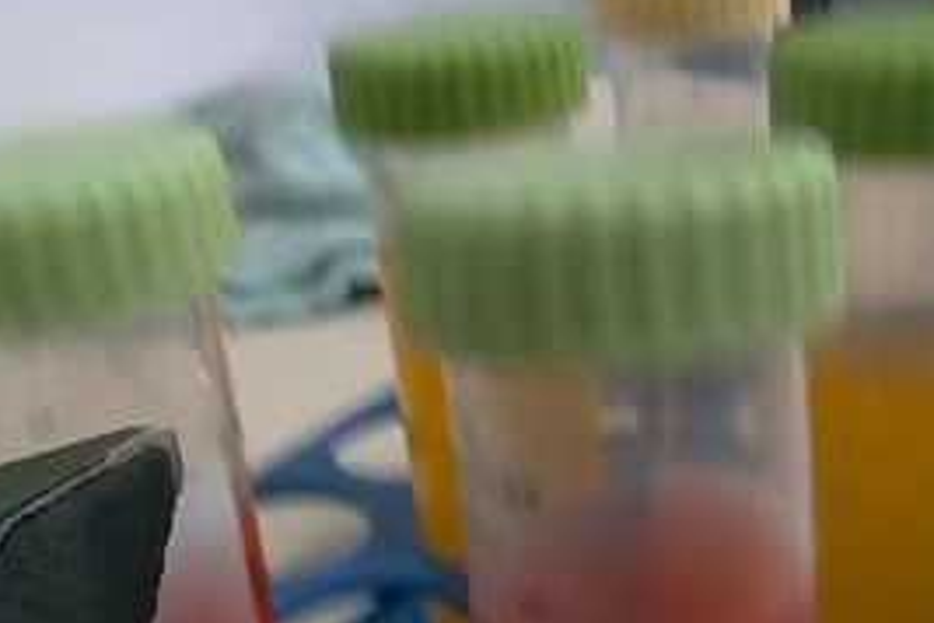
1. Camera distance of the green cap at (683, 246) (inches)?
It's roughly 3.8 inches from the lens.
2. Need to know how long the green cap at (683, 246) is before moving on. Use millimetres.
Roughly 32 millimetres at its longest.
